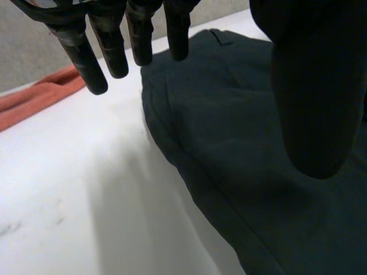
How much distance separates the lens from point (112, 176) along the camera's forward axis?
214mm

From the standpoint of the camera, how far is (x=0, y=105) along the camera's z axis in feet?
1.29

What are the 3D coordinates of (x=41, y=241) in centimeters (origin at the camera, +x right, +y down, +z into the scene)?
(-11.0, 7.9, 17.2)

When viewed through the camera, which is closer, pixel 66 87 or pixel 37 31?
pixel 66 87

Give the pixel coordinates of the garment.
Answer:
(229, 137)

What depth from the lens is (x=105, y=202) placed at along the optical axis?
0.19m

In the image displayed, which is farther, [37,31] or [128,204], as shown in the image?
[37,31]

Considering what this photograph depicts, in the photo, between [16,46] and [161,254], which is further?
[16,46]

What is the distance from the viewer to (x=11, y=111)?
0.38 m

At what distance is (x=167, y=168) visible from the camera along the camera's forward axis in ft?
0.68

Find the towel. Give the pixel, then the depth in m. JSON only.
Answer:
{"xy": [28, 102], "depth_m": 0.399}

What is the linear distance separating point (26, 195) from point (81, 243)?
0.10 meters

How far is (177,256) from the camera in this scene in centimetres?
14.3

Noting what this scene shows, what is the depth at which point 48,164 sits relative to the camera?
25.5 cm

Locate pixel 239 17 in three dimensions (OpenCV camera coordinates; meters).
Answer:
(0.179, -0.395, 0.723)

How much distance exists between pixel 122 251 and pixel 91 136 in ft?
0.57

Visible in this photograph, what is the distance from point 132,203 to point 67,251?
55 millimetres

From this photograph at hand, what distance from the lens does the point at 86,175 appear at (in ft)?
0.74
